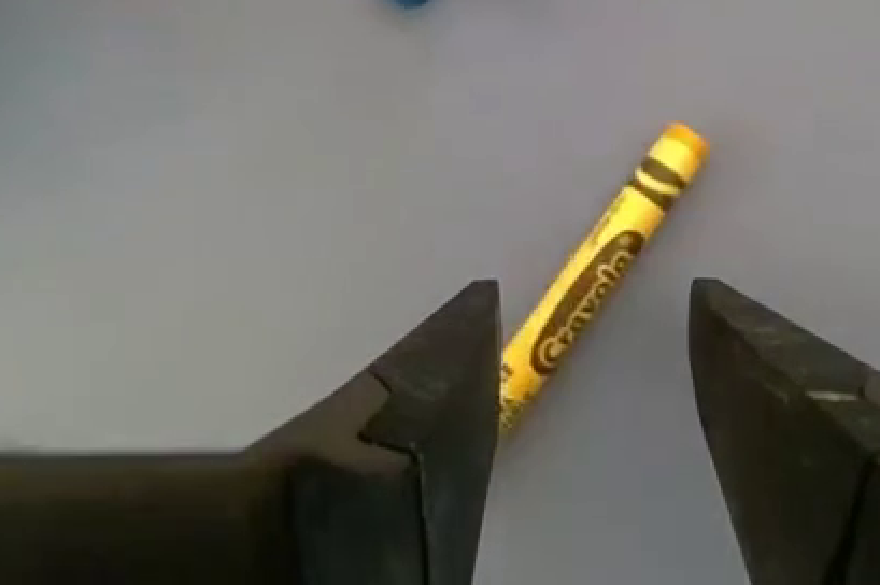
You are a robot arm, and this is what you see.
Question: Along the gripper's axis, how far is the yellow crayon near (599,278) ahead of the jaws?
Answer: Something like 0.011 m.

